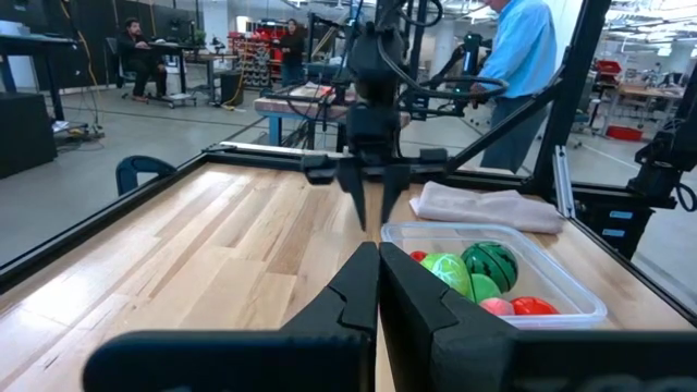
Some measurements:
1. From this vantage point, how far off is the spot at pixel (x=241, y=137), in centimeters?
The spot at pixel (x=241, y=137) sits about 356.6 cm away.
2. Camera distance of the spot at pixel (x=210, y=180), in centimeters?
Maybe 66.4 cm.
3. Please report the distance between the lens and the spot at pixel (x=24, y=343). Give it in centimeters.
Somewhere near 29.2 cm.
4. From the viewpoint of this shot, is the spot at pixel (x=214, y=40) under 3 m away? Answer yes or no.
no
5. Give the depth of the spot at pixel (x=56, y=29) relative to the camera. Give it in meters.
It's roughly 3.475 m from the lens.
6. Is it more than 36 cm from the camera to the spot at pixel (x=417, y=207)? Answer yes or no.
yes
